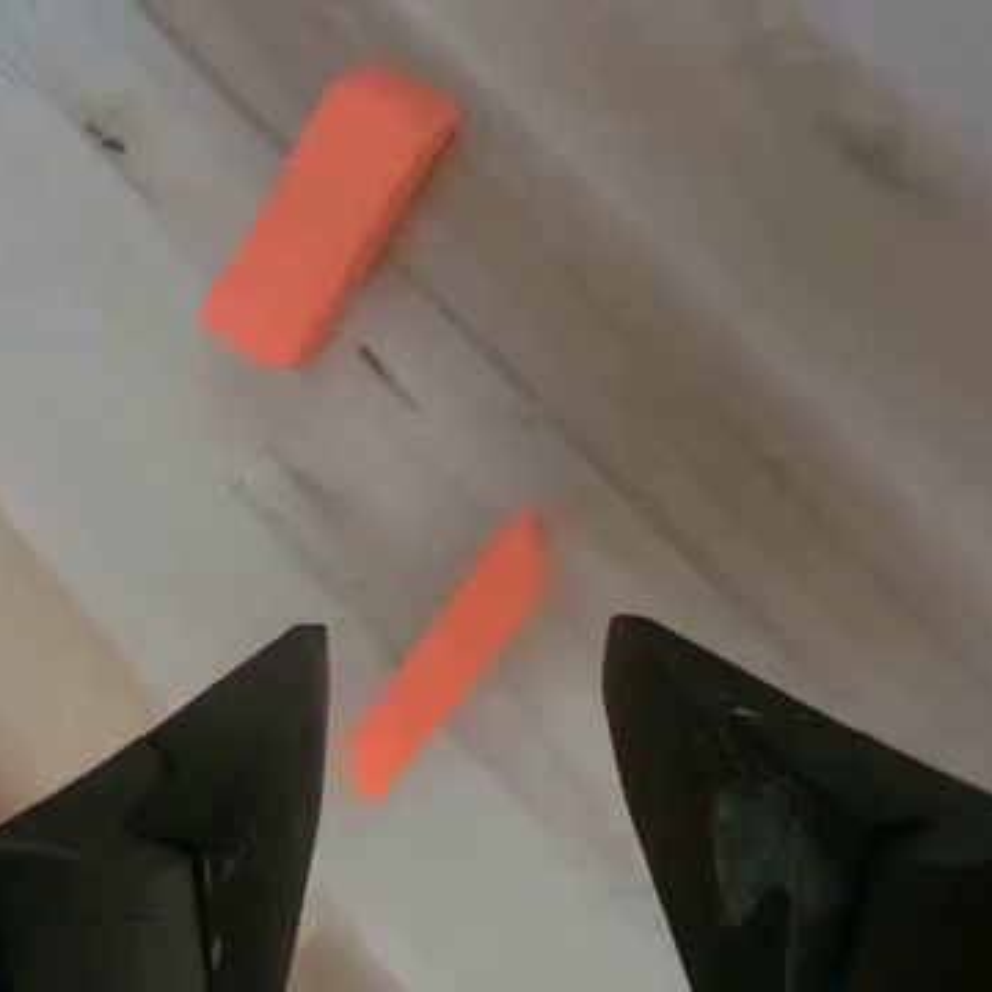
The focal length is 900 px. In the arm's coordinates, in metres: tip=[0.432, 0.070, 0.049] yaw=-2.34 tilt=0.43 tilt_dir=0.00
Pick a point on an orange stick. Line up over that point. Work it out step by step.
Orange stick: pixel (489, 607)
Spot straight below the gripper: (546, 595)
Offset right in the picture ≈ -0.011 m
Offset up in the picture ≈ -0.002 m
Picture right, in the arm's axes = (cos(yaw), sin(yaw)) = (cos(-2.34), sin(-2.34)) = (-0.696, -0.718)
Picture up, in the arm's axes = (-sin(yaw), cos(yaw)) = (0.718, -0.696)
Move = offset right × picture right + offset up × picture up = -0.011 × (-0.696, -0.718) + (-0.002) × (0.718, -0.696) = (0.006, 0.009) m
Goal = tip + move = (0.432, 0.070) + (0.006, 0.009) = (0.438, 0.079) m
Length of the move = √(0.006² + 0.009²) = 0.011 m
Lined up before the move (within 0.02 m)? 0.011 < 0.02, so yes
